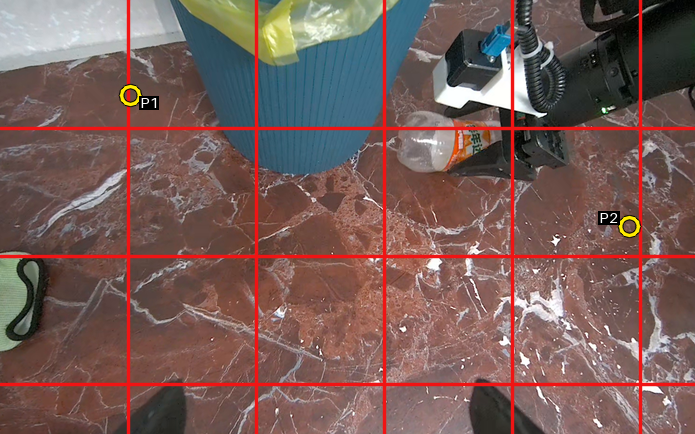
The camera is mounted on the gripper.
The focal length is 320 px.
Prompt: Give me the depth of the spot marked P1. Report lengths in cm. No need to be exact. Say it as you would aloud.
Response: Thirty-seven centimetres

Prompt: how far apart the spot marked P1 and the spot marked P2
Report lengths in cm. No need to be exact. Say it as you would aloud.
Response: Sixty-three centimetres

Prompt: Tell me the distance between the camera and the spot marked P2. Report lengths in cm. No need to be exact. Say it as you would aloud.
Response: Forty-two centimetres

